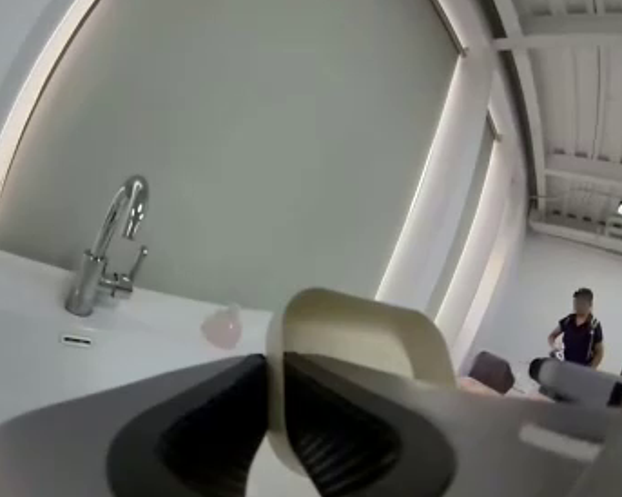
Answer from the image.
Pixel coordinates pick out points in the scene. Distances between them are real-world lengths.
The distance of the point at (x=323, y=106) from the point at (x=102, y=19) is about 2.2 ft.
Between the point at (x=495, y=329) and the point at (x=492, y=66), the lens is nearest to the point at (x=492, y=66).
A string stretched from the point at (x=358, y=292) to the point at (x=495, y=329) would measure 9.3 ft.
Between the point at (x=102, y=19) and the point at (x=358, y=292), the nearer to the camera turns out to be the point at (x=102, y=19).
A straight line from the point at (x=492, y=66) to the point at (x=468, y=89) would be 1.0 ft long.
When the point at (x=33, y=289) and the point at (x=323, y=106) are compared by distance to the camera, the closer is the point at (x=33, y=289).
